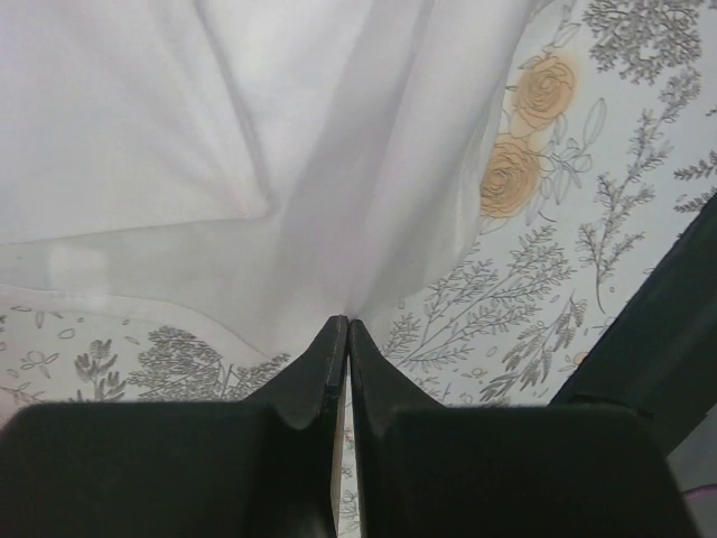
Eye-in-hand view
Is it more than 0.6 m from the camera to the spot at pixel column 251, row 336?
no

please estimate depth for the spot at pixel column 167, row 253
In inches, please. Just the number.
8.1

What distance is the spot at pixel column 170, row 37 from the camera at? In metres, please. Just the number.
0.163

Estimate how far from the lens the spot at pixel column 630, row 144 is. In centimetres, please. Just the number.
20.5

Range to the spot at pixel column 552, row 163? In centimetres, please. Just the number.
20.6

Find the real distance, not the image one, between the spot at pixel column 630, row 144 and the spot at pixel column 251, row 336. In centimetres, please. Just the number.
21.0

